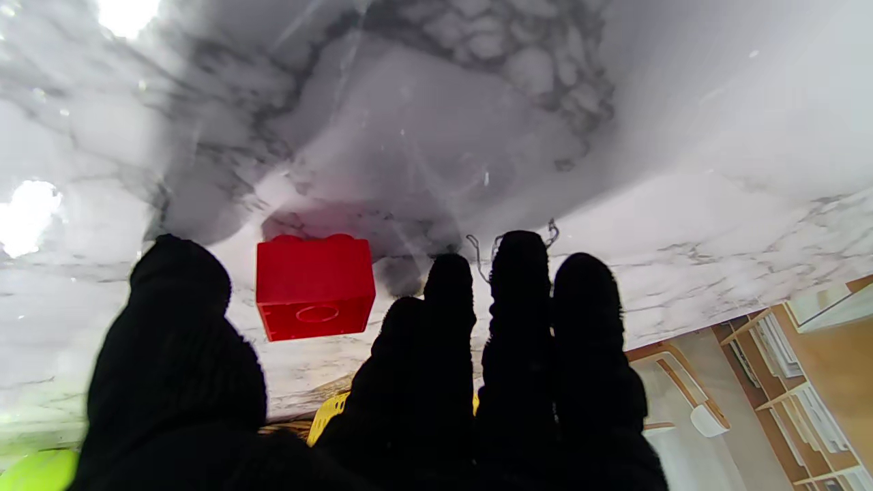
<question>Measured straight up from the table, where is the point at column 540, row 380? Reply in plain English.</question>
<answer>Its height is 5.3 cm.</answer>
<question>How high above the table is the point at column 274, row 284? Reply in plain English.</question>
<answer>Its height is 1.8 cm.</answer>
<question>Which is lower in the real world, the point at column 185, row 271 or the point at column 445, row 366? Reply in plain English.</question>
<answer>It's the point at column 185, row 271.</answer>
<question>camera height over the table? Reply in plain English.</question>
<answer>It's 6.7 cm up.</answer>
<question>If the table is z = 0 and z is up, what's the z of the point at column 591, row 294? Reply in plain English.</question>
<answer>Its height is 3.4 cm.</answer>
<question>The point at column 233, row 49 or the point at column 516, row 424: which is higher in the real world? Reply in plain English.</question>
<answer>It's the point at column 516, row 424.</answer>
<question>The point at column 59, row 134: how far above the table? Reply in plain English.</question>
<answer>Its height is 0.0 cm.</answer>
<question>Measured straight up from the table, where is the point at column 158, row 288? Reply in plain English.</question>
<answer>Its height is 2.7 cm.</answer>
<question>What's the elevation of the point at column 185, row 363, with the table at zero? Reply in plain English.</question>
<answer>Its height is 4.4 cm.</answer>
